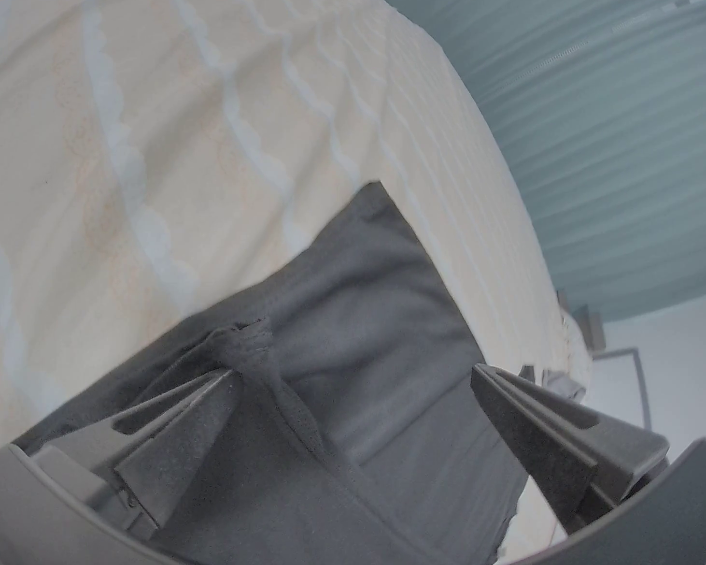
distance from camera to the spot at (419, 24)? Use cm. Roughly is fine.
96

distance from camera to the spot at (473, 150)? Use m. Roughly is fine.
0.53

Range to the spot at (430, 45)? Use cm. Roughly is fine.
66

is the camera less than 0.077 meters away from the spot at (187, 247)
no

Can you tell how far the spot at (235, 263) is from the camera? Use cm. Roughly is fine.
12

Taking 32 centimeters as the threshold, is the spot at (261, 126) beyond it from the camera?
no

